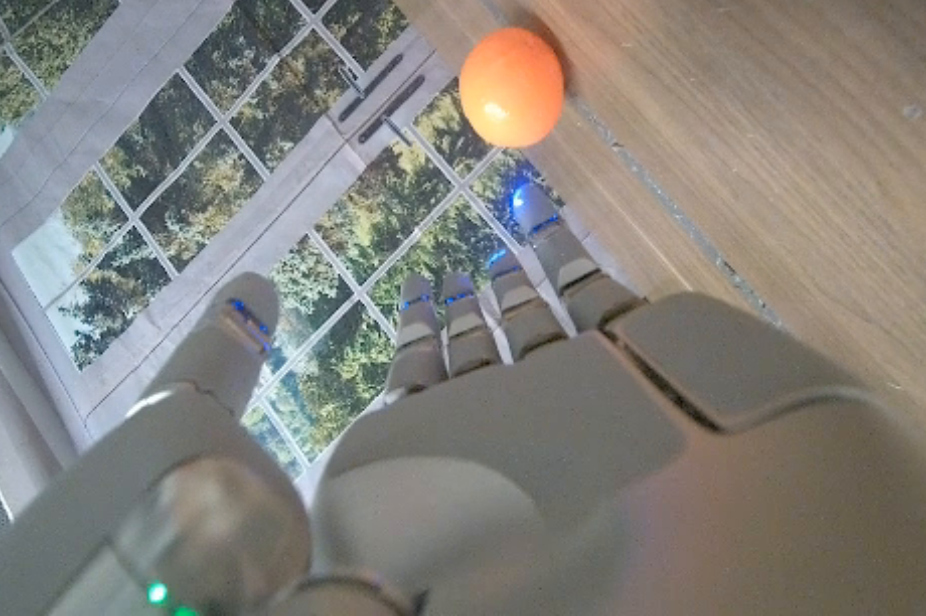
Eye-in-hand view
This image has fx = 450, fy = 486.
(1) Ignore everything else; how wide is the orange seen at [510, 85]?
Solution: I'd put it at 7.1 cm.
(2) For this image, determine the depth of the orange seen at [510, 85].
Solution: I'd say 29.7 cm.
